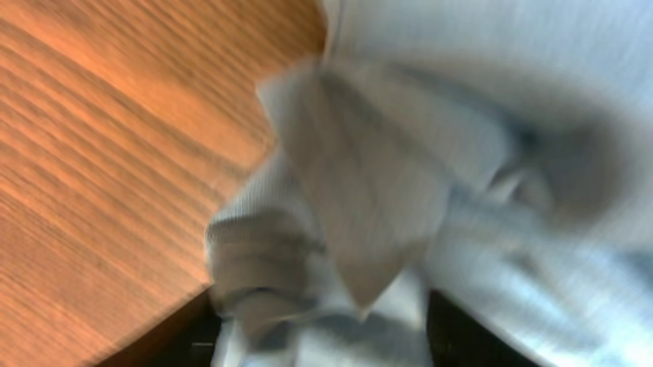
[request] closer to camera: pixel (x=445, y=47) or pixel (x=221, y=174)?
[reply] pixel (x=445, y=47)
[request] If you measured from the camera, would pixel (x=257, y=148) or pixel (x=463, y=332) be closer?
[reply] pixel (x=463, y=332)
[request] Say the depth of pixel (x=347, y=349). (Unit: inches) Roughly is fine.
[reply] 5 in
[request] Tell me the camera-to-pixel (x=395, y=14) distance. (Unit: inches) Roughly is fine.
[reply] 3 in
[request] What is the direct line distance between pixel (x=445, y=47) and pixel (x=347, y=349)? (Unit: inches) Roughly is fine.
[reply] 4 in
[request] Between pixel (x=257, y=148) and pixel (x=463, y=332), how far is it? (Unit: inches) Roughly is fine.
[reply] 3 in
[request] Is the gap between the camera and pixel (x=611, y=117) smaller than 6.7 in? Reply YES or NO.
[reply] YES
